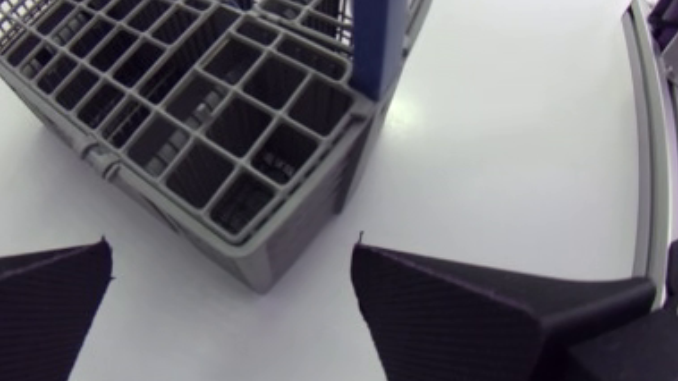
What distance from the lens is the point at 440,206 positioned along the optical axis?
24.8cm

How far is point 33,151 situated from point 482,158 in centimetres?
31.7

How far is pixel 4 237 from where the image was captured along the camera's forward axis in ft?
0.673

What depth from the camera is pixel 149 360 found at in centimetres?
19.5

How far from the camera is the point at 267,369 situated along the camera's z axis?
203 mm

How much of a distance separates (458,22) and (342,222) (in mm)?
198

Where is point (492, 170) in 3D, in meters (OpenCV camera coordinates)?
(0.105, -0.011, 0.261)

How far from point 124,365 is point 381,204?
177mm

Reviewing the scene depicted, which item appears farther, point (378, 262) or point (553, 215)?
point (553, 215)

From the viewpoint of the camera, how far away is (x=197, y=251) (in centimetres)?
22.2

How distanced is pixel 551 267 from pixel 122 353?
0.267 meters

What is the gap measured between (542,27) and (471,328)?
1.157ft

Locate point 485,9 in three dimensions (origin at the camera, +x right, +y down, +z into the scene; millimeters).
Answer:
(138, -152, 320)

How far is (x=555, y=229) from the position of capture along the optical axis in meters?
0.250

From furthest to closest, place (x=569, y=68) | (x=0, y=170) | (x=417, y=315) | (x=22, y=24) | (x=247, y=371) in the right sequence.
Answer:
(x=569, y=68), (x=0, y=170), (x=247, y=371), (x=22, y=24), (x=417, y=315)

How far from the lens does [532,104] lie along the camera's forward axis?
28.5cm

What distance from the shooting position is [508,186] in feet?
0.844

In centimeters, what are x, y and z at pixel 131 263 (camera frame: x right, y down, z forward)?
(-11.9, 4.6, 21.3)

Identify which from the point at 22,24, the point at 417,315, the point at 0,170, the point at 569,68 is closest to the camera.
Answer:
the point at 417,315

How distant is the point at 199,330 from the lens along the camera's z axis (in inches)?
8.10

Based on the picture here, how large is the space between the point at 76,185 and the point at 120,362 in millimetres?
121

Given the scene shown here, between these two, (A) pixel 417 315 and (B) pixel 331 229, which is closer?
(A) pixel 417 315

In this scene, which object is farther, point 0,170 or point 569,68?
point 569,68
